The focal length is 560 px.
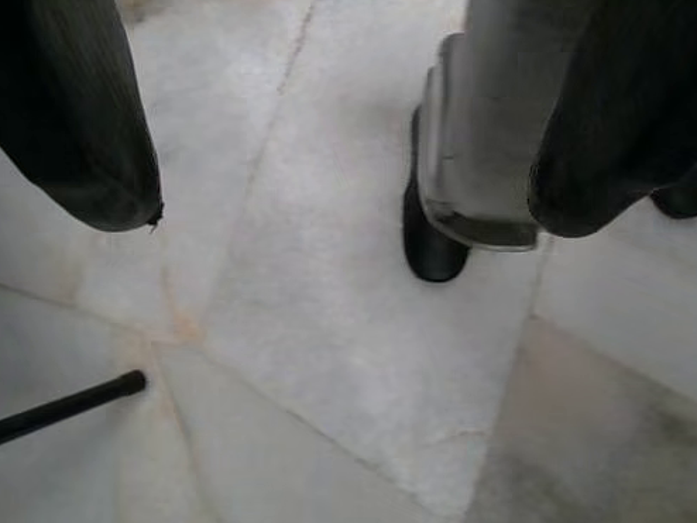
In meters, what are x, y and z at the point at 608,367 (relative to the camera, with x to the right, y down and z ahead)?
(0.245, 0.100, 0.532)

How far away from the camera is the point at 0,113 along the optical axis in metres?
0.06

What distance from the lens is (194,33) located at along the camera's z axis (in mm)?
591

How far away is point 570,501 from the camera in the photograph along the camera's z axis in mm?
523

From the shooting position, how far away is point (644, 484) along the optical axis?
52.1 cm

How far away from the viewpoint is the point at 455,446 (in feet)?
1.75

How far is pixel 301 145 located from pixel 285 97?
0.05 metres

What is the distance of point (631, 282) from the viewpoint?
537mm

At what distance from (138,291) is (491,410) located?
1.205 ft

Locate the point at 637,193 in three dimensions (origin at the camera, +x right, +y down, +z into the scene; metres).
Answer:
(0.042, -0.010, 0.083)

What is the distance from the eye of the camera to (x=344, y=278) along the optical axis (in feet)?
1.82

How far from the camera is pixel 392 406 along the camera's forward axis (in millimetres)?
538

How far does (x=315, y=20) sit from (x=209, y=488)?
48.5 cm

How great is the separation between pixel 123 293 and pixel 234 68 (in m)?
0.26

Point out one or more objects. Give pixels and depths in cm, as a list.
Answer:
- marble floor (308,381): 54.5 cm
